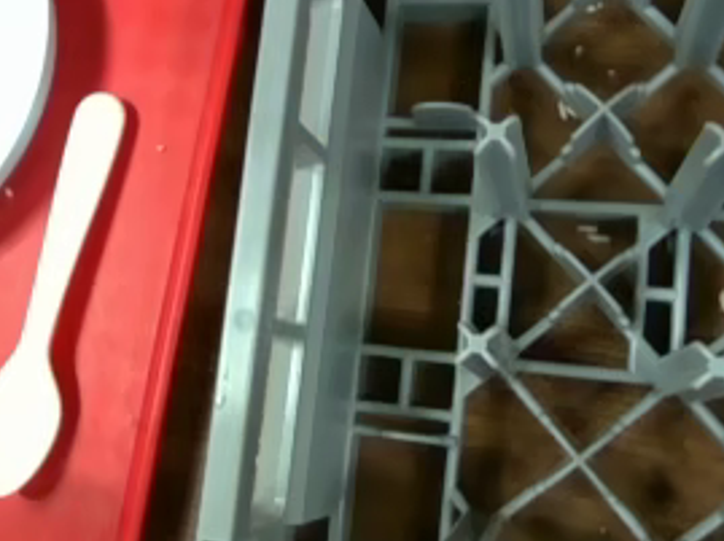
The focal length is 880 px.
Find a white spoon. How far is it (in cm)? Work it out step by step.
Position in the image: (22, 402)
Endpoints: (4, 496), (90, 96)
Span in the image = sqrt((90 - 4)^2 + (496 - 96)^2) = 409 px
True span ≈ 15.7 cm
Distance = focal length * true span / span in the image = 880 * 15.7 / 409 = 33.8 cm
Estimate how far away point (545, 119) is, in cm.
29.2
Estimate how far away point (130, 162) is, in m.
0.345
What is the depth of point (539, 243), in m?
0.284
